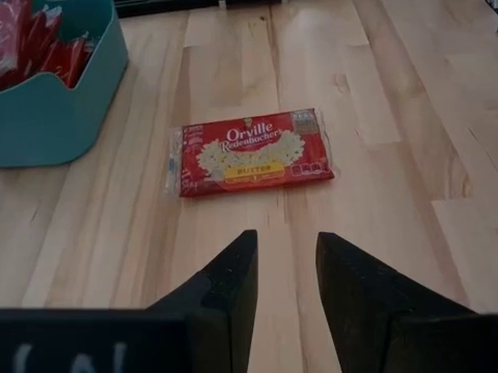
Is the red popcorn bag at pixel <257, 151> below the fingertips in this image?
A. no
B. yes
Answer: A
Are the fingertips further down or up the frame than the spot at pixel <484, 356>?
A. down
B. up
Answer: B
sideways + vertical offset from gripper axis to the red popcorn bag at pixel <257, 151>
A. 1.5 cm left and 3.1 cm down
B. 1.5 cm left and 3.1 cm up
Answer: A
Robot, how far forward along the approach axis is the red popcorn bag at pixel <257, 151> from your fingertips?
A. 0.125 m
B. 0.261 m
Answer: B
